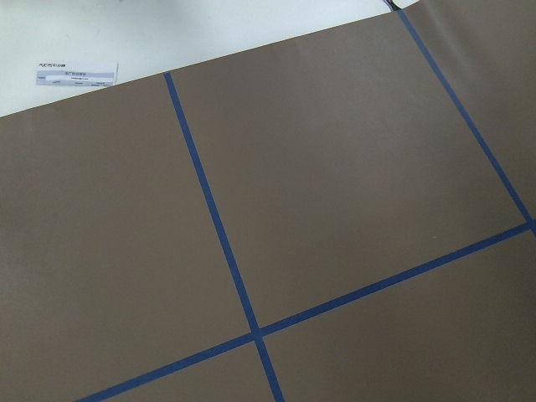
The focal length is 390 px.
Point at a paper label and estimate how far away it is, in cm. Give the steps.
Position in the image: (82, 74)
Edge pixels: (37, 73), (116, 74)
Span in pixels = √((116 − 37)² + (74 − 73)²) = 79 px
Physical span ≈ 13.9 cm
Depth = focal length × physical span / span in pixels = 390 × 13.9 / 79 = 68.6 cm
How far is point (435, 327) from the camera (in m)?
0.480
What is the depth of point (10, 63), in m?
0.696
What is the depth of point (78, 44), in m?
0.718
